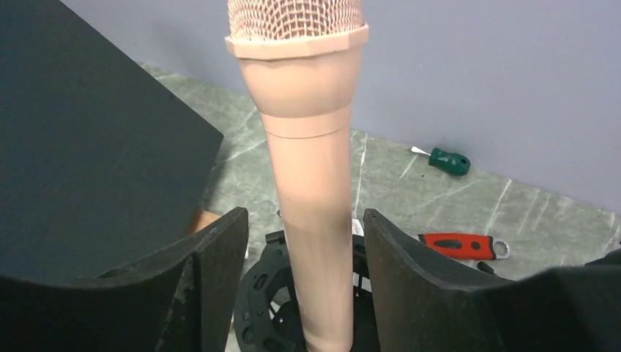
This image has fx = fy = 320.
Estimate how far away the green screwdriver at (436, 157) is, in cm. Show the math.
Real span: about 9.2 cm
Endpoints: (411, 149), (469, 169)
Span in the image = sqrt((469 - 411)^2 + (169 - 149)^2) = 61 px
Distance from the camera = focal length * real span / span in the image = 320 * 9.2 / 61 = 48.3 cm
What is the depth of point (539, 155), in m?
0.443
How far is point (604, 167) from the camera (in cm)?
42.2
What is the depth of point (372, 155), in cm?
51.6
